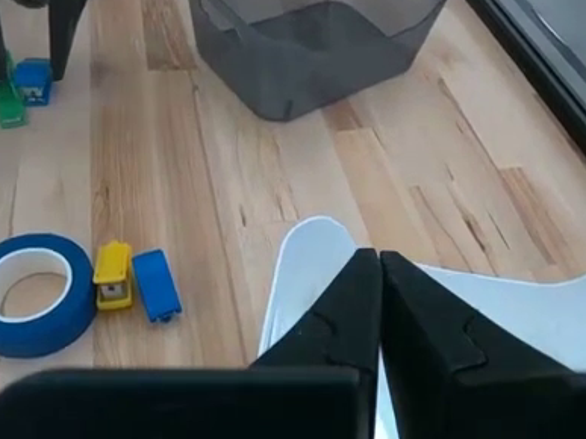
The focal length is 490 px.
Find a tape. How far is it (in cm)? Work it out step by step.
Location: (34, 335)
Endpoints: (19, 237), (31, 356)
Span in pixels = sqrt((31 - 19)^2 + (356 - 237)^2) = 120 px
Actual span: about 6.3 cm
Distance = focal length * actual span / span in pixels = 490 * 6.3 / 120 = 25.7 cm
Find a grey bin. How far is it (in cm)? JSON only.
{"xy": [312, 24], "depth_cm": 48.4}
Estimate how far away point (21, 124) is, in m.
0.34
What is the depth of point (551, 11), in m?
2.56
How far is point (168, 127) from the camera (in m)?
0.37
